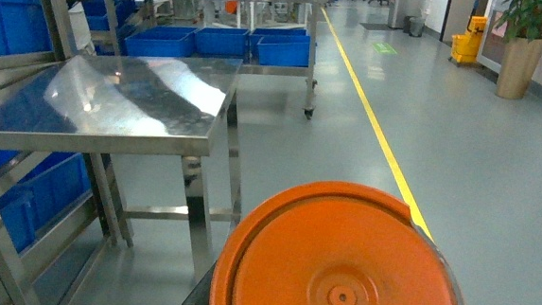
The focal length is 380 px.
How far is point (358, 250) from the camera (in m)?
0.069
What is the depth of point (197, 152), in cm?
70.9
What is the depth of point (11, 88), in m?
0.913
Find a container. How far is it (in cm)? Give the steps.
Location: (337, 300)
Opposite edges: (211, 290), (459, 290)
Apparent size = 459 - 211 = 248 px
Real size ≈ 4.6 cm
Distance from the camera = focal length * real size / apparent size = 380 * 4.6 / 248 = 7.0 cm
